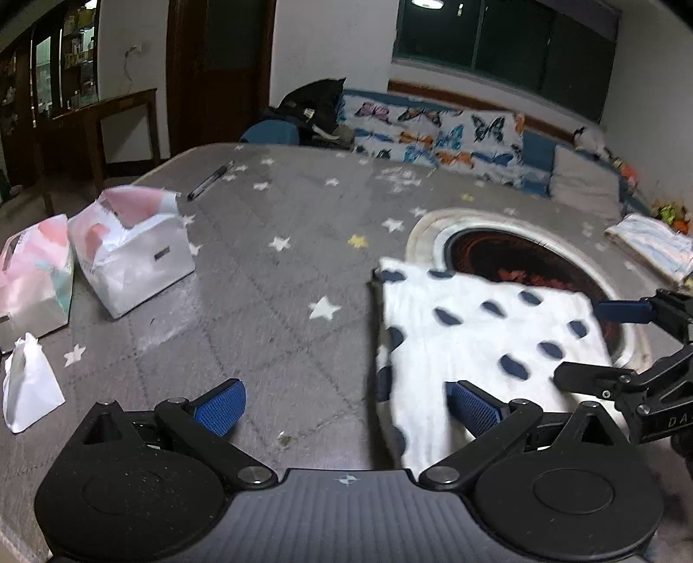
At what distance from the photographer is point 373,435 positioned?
6.87 inches

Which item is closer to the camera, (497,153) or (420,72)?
(497,153)

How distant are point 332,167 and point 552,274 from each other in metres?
0.381

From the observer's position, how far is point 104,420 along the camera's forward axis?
0.071 m

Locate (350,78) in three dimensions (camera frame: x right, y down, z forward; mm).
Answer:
(14, -1483, 1743)

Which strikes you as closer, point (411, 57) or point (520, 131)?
point (520, 131)

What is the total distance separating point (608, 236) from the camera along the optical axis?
1.562 feet

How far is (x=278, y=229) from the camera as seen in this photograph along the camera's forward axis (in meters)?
0.335

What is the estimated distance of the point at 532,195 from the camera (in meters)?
0.558

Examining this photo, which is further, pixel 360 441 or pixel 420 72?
pixel 420 72

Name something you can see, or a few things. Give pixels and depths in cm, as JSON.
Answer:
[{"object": "grey star-patterned table", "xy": [269, 303], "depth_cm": 24.8}]

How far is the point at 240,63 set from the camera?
1.781 meters

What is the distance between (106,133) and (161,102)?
739 millimetres

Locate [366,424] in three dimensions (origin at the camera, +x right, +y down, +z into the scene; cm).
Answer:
(1.1, 7.0, 18.0)

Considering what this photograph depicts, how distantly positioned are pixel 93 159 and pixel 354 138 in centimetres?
171.8

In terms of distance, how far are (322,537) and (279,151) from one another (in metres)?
0.633

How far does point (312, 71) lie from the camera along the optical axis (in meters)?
1.725

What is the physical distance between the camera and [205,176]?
1.475 ft
